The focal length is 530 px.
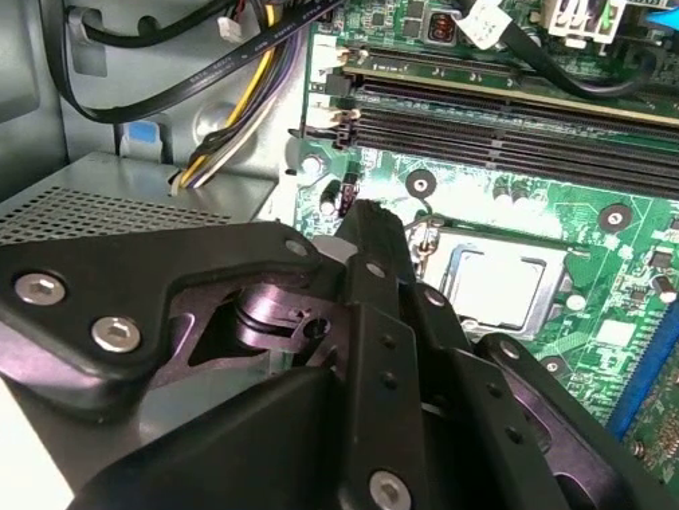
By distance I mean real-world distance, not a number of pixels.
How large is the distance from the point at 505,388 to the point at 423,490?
0.125ft

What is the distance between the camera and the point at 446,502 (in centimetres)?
7.5

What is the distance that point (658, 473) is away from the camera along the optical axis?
8.17 inches

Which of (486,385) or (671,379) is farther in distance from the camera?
(671,379)

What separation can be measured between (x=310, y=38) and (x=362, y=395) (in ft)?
0.49

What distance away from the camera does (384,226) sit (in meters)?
0.15

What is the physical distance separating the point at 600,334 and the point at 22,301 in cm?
22.6

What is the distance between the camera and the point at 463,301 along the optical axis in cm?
22.7

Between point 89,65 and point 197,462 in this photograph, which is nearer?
point 197,462

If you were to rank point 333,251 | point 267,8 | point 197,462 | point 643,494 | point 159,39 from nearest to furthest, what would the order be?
point 197,462 → point 643,494 → point 333,251 → point 267,8 → point 159,39

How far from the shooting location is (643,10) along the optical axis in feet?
0.50

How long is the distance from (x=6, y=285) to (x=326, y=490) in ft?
0.16

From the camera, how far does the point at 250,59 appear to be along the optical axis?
18.5 cm

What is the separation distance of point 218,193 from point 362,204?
0.07 metres

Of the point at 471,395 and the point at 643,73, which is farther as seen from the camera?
the point at 643,73

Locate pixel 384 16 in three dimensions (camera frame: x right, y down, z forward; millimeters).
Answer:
(15, -82, 184)

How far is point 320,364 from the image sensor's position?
103mm

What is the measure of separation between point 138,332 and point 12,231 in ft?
0.42

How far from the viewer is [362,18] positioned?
0.18 metres

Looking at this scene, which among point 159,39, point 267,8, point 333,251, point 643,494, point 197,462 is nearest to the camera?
point 197,462

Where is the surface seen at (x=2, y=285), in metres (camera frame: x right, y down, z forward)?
(-0.044, 0.004, 0.067)

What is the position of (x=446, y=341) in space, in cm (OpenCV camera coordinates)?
(2.2, 1.8, 11.1)

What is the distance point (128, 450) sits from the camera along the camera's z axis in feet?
0.21
